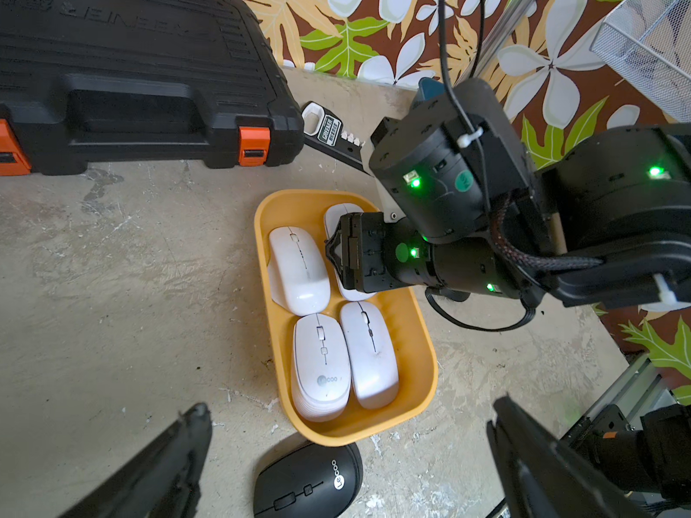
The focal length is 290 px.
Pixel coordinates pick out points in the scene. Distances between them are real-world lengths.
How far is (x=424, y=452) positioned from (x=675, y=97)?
64.7 cm

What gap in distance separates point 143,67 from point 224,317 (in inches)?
10.50

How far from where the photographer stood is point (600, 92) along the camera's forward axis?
0.563 meters

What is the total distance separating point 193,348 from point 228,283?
7.0 centimetres

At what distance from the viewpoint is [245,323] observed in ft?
1.030

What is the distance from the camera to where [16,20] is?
28.8 cm

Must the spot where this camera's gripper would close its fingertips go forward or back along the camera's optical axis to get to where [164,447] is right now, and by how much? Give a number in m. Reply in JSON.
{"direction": "back", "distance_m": 0.019}

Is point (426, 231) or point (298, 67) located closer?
point (426, 231)

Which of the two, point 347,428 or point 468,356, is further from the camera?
point 468,356

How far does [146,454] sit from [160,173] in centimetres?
36.0

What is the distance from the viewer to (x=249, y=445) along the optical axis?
0.268m

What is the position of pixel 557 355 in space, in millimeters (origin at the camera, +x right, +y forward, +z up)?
(353, 470, -151)

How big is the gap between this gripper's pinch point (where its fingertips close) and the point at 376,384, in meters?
0.228

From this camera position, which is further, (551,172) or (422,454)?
(422,454)

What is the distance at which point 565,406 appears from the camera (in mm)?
426

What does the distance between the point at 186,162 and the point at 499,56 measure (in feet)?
2.611

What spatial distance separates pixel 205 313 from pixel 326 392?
0.473ft

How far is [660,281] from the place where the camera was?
116 millimetres

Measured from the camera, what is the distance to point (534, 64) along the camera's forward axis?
660 mm

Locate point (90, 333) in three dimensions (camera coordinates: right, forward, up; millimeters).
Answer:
(-221, 263, -60)

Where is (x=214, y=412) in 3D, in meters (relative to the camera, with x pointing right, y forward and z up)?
(-0.117, 0.269, -0.129)

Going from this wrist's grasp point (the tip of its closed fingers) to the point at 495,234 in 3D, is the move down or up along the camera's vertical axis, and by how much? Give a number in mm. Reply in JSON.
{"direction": "up", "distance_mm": 61}

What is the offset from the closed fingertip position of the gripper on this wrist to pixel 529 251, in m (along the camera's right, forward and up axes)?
(0.094, 0.055, 0.052)

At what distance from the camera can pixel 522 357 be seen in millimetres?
440

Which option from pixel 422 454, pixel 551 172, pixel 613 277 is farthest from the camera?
pixel 422 454

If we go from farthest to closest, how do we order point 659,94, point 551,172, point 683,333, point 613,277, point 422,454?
point 683,333 → point 659,94 → point 422,454 → point 551,172 → point 613,277

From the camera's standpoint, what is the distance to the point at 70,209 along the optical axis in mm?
302
